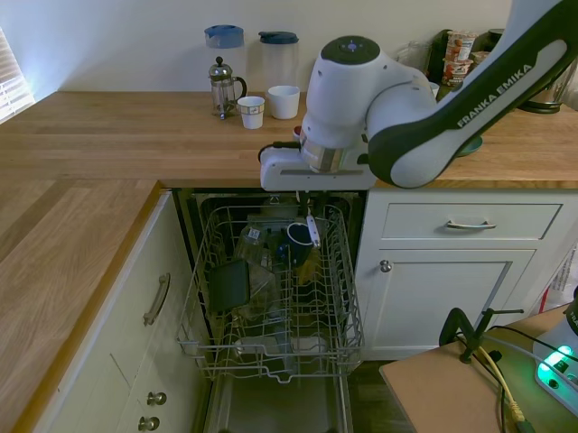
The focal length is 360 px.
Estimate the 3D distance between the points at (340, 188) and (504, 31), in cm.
33.0
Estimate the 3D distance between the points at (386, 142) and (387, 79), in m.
0.095
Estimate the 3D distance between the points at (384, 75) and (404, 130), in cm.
8.9
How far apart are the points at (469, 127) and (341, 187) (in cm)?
26.0
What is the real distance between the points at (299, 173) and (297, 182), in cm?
2.0
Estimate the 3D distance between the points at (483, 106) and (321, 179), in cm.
27.9
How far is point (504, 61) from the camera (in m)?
0.351
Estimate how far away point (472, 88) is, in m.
0.370
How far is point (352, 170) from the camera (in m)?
0.602
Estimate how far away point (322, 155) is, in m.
0.530
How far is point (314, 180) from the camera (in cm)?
61.0
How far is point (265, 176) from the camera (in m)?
0.590
